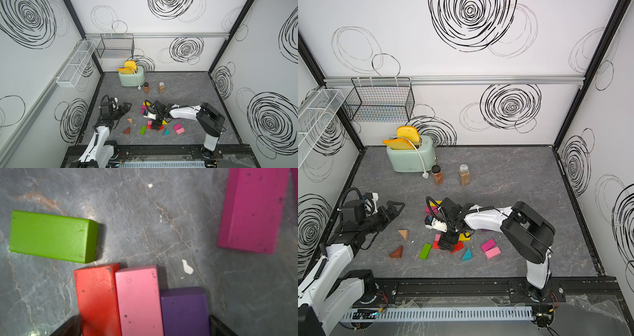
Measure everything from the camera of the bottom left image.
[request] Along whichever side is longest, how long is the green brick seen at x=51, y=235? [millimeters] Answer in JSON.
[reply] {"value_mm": 62}
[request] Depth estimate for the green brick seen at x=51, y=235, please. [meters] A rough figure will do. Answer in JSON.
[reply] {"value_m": 0.09}
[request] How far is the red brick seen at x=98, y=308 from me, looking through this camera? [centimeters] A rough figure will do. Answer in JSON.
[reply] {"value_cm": 9}
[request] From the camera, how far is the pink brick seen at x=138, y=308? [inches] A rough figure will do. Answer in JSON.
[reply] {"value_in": 3}
